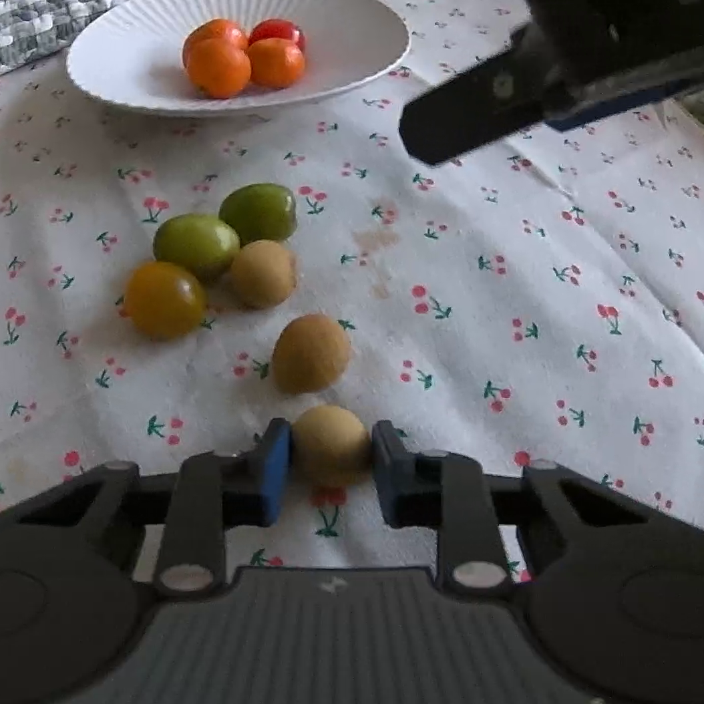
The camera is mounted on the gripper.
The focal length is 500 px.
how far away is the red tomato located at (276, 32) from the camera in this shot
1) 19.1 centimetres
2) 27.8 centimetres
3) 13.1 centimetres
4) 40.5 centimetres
2)
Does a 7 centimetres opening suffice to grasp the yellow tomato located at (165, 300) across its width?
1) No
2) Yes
2)
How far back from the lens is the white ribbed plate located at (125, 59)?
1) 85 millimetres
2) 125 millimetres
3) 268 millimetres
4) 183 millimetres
3)
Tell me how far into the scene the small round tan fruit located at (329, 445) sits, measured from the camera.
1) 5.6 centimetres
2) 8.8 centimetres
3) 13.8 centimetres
3)
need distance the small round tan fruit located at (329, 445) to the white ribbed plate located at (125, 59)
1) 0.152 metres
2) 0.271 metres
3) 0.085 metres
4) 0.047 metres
2)
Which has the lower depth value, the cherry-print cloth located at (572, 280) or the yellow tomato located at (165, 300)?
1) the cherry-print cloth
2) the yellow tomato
2)
